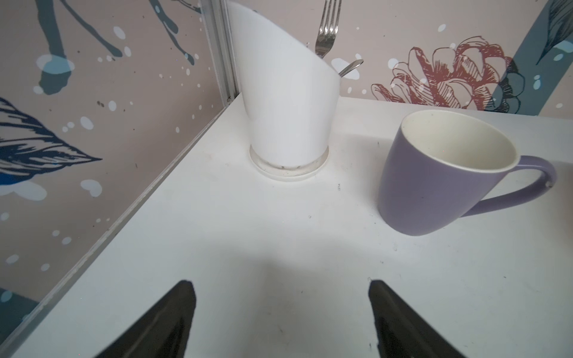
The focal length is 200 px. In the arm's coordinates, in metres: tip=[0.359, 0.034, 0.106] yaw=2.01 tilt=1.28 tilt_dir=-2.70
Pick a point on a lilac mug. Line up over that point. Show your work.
Lilac mug: pixel (432, 184)
Going straight down, the gripper lands at: (285, 334)
Gap right in the picture ≈ 0.116 m
Gap up in the picture ≈ 0.074 m
Picture right, in the arm's axes = (cos(yaw), sin(yaw)) = (cos(2.01), sin(2.01)) = (-0.425, 0.905)
Picture up, in the arm's axes = (-sin(yaw), cos(yaw)) = (-0.905, -0.425)
Move = gap right × picture right + gap up × picture up = 0.116 × (-0.425, 0.905) + 0.074 × (-0.905, -0.425) = (-0.116, 0.074) m
Target = tip + move = (0.359, 0.034) + (-0.116, 0.074) = (0.243, 0.108) m
Length of the move = √((-0.116)² + 0.074²) = 0.138 m
Lined up to begin with (within 0.02 m)? 0.138 ≥ 0.02, so no
